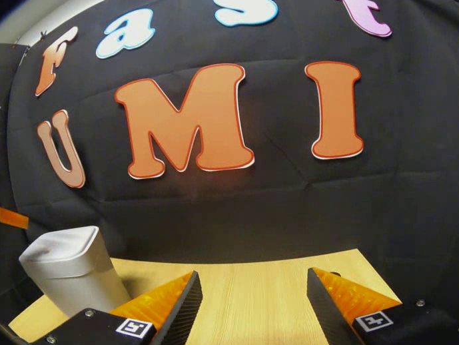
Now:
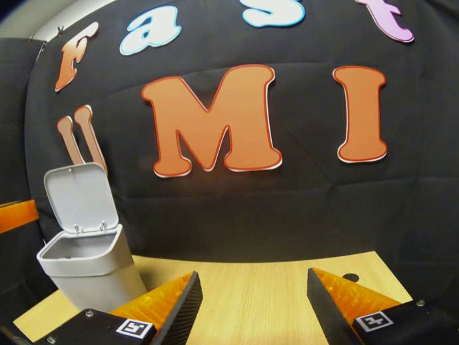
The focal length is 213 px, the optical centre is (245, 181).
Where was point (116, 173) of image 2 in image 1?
[93, 176]
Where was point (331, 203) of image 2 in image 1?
[307, 201]
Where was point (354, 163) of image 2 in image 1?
[329, 160]
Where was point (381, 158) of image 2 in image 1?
[357, 154]
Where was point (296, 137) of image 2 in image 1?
[268, 135]
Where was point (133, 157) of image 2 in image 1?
[109, 160]
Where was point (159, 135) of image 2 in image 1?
[132, 137]
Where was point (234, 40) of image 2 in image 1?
[207, 40]
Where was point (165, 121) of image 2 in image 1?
[138, 123]
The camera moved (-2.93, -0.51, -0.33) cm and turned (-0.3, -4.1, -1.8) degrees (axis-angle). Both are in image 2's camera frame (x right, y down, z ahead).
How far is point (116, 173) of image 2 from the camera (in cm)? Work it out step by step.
In image 1: (93, 176)
Lens distortion: too large to triangulate
Depth ≈ 56.4 cm
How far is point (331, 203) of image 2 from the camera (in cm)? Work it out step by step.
In image 1: (307, 201)
Lens distortion: too large to triangulate
Depth ≈ 55.2 cm
